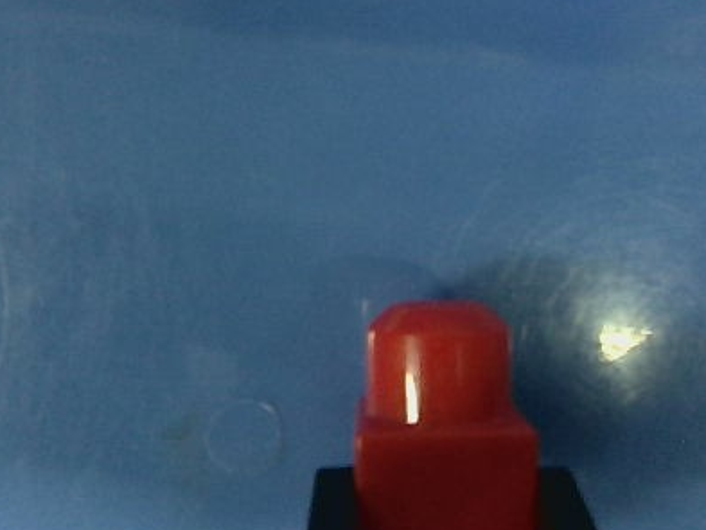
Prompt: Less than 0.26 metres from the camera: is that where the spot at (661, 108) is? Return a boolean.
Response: True

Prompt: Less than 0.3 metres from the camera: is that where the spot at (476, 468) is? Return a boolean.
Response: True

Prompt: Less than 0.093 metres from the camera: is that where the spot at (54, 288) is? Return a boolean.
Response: False

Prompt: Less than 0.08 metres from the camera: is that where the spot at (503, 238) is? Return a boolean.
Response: False

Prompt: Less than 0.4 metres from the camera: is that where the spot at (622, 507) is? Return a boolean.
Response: True

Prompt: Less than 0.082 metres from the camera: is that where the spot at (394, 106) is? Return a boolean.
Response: False

